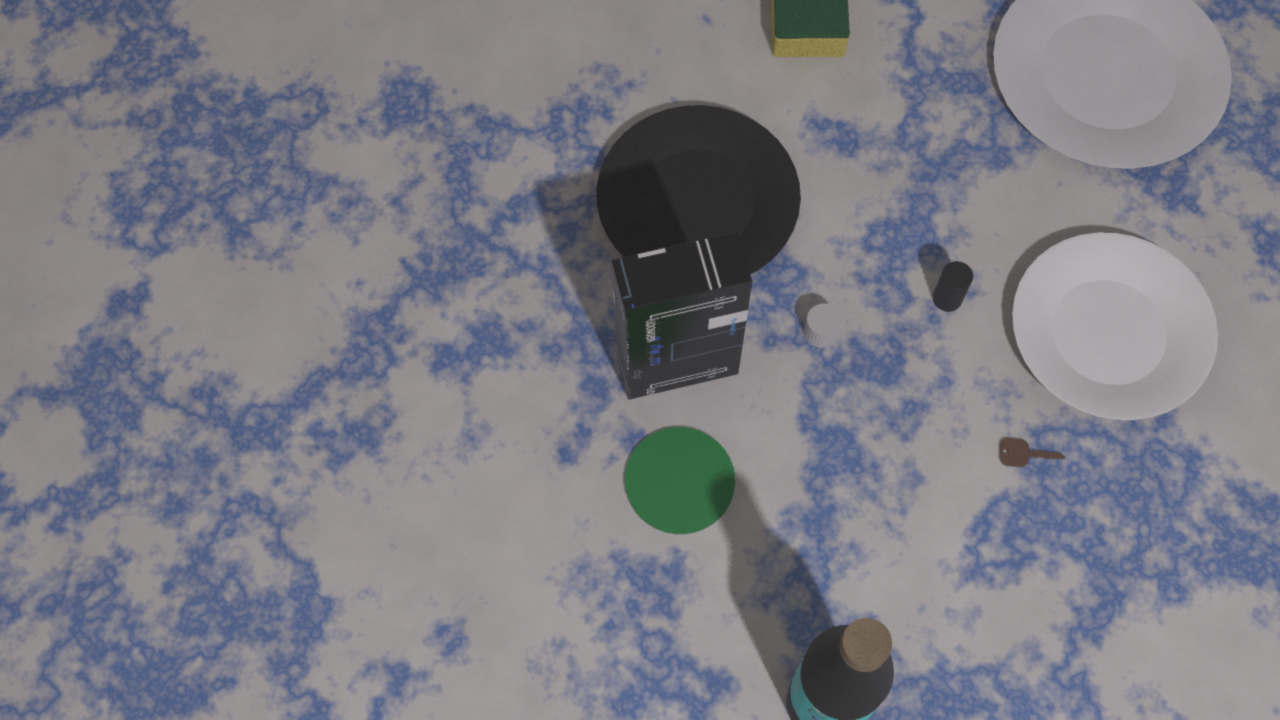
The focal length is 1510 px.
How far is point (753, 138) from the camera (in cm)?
129.6
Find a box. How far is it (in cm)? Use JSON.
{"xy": [681, 314], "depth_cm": 108.5}
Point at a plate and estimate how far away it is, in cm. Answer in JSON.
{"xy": [1113, 77], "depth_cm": 132.7}
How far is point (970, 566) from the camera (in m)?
1.171
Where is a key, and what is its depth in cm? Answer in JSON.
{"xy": [1022, 453], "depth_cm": 120.1}
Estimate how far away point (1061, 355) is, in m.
1.230
